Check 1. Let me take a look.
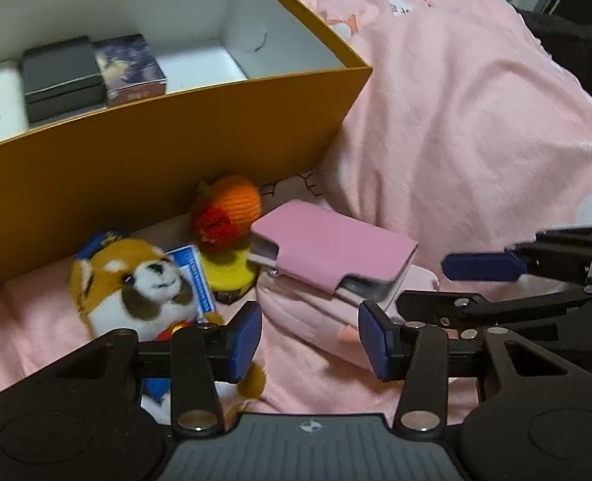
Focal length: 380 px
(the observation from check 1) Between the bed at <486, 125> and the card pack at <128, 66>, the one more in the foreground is the bed.
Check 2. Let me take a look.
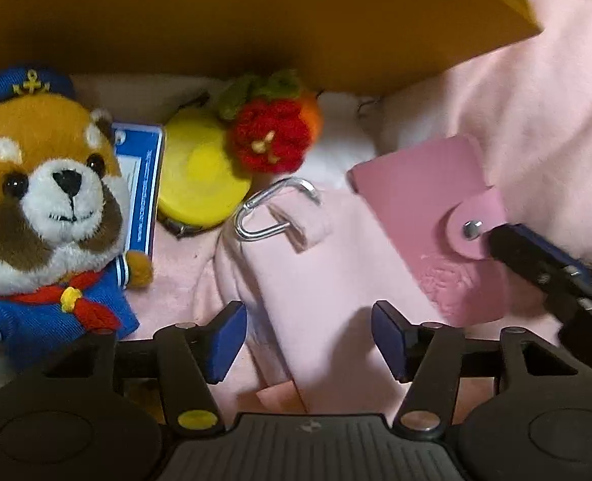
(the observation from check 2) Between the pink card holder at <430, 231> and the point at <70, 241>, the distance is 16.8 cm.
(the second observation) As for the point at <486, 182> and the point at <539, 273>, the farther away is the point at <486, 182>.
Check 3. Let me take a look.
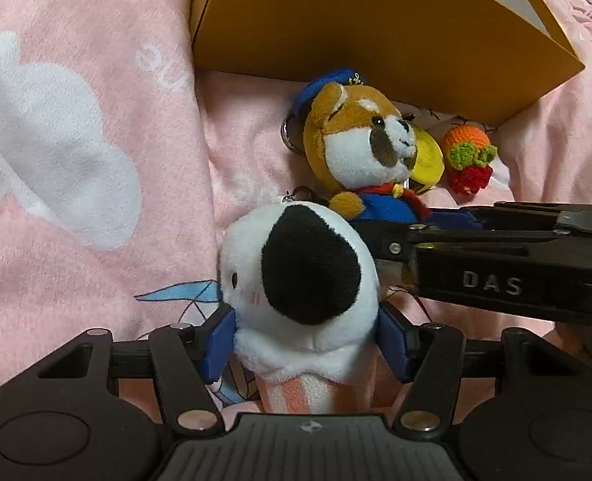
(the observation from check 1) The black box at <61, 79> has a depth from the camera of 25.4 cm.
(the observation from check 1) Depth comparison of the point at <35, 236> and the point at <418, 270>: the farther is the point at <418, 270>.
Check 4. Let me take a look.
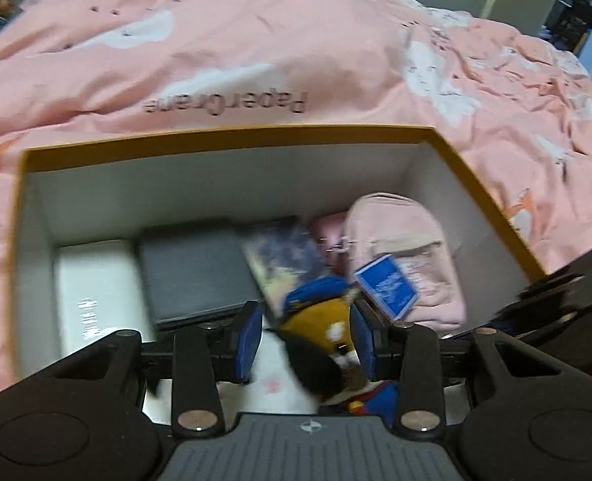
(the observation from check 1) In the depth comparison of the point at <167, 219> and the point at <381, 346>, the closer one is the point at <381, 346>.
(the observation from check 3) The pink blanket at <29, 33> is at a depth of 10.6 cm.
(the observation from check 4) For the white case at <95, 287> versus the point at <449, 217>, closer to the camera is the white case at <95, 287>.
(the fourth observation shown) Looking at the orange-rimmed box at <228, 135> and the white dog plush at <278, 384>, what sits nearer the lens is the white dog plush.
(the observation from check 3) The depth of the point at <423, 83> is 24.4 cm.
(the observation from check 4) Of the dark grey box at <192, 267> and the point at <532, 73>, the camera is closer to the dark grey box at <192, 267>.
